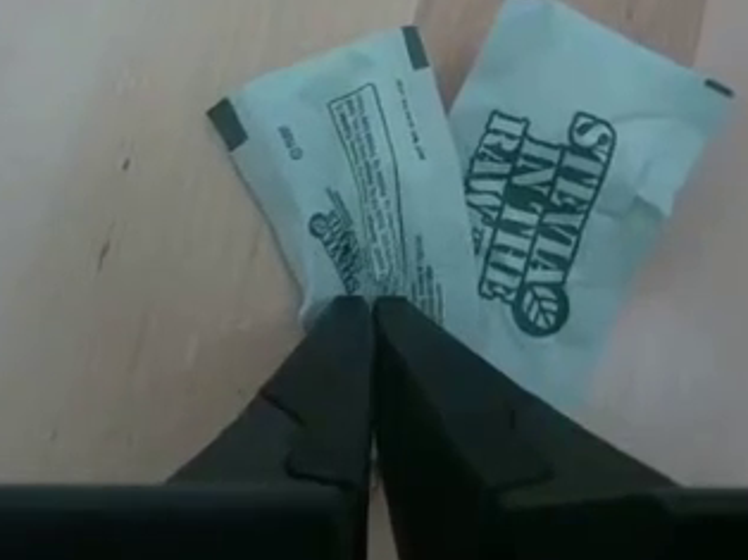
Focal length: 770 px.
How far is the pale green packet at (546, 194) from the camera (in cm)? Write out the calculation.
True size ≈ 4.7 cm
Edges: (485, 315), (625, 39)
Apparent size = √((625 - 485)² + (315 - 39)²) = 309 px
Distance from the camera = focal length × true size / apparent size = 770 × 4.7 / 309 = 11.7 cm
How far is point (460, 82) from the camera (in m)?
0.122
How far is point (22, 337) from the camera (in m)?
0.109
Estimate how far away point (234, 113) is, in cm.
11.4
